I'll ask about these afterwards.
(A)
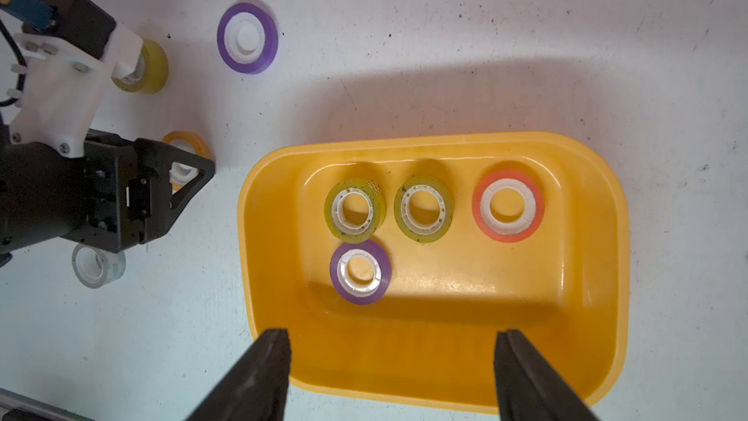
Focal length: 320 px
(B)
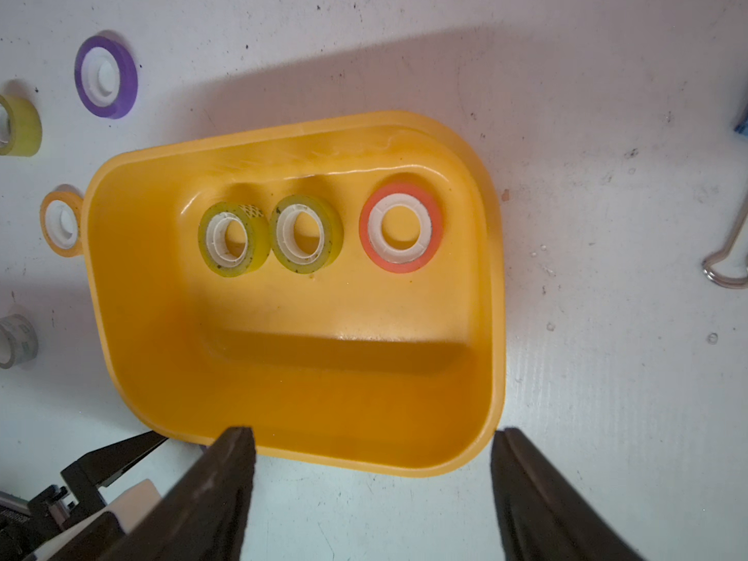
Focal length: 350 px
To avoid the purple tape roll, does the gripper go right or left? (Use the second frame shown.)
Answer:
Right.
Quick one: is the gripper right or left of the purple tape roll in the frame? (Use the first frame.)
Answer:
Right.
